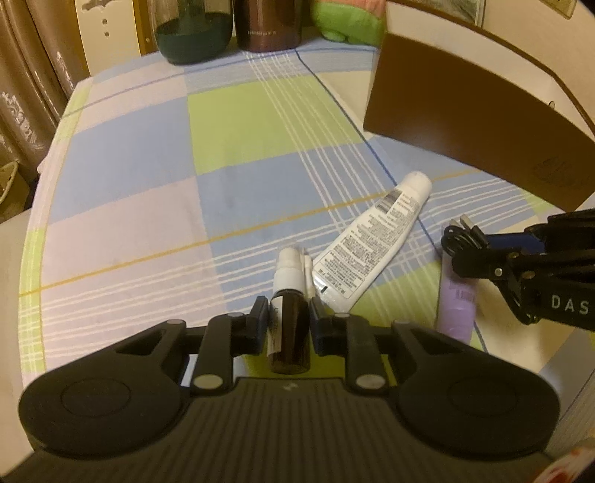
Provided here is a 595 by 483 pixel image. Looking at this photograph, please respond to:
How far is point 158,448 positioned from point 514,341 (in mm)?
262

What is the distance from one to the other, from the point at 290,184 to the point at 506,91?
0.741 feet

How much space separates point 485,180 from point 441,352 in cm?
27.0

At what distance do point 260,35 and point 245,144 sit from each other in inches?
9.14

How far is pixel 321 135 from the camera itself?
0.272 meters

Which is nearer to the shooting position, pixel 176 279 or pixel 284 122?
pixel 176 279

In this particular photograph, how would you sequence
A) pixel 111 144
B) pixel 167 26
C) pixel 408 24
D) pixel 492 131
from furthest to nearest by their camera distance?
pixel 408 24 → pixel 167 26 → pixel 111 144 → pixel 492 131

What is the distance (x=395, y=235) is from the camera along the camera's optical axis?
0.203 meters

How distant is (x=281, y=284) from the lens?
15.8cm

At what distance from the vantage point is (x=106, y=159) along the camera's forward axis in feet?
0.811

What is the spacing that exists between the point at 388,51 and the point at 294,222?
17.1 centimetres

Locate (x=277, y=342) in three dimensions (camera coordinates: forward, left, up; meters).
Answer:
(0.129, 0.006, -0.052)

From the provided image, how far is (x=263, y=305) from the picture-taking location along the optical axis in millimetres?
135

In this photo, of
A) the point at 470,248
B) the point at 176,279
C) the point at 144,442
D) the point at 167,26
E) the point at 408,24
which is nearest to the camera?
the point at 144,442

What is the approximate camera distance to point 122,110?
292 mm

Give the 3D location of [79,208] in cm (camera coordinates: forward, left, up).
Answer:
(21.6, 20.9, 2.7)

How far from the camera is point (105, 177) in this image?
235 millimetres

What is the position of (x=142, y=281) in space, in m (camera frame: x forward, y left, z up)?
(0.187, 0.111, -0.034)

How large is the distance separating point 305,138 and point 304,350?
0.209 meters

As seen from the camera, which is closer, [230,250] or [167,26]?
[230,250]

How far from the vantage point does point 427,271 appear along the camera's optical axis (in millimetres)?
202

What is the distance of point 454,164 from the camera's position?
26.2cm

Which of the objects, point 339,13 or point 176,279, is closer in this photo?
point 176,279
